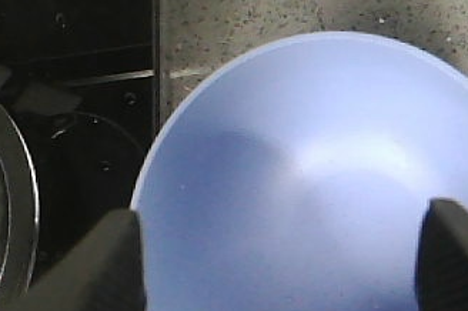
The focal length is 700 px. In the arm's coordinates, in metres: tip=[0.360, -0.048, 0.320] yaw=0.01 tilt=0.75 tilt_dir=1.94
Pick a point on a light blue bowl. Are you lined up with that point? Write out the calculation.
Light blue bowl: pixel (290, 179)
Going straight down, the gripper lands at: (432, 282)
Offset right in the image ≈ -0.057 m
Offset up in the image ≈ 0.045 m
Image right, in the arm's axes = (cos(yaw), sin(yaw)) = (cos(0.01), sin(0.01)) = (1.000, 0.010)
Image up, in the arm's axes = (-sin(yaw), cos(yaw)) = (-0.010, 1.000)
Move = offset right × image right + offset up × image up = -0.057 × (1.000, 0.010) + 0.045 × (-0.010, 1.000) = (-0.057, 0.044) m
New position = tip + move = (0.360, -0.048) + (-0.057, 0.044) = (0.303, -0.004) m
Length of the move = √((-0.057)² + 0.044²) = 0.072 m
Lined up (within 0.02 m)? 0.072 ≥ 0.02, so no
